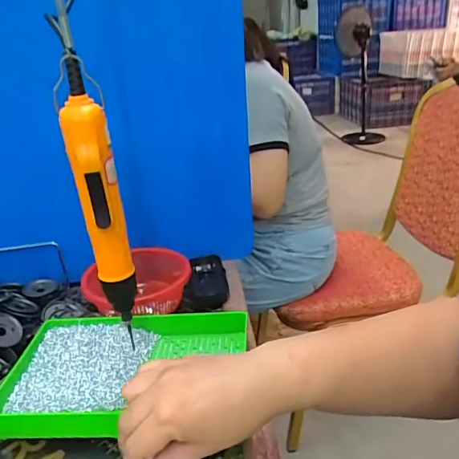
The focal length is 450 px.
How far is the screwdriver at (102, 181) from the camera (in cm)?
39.7
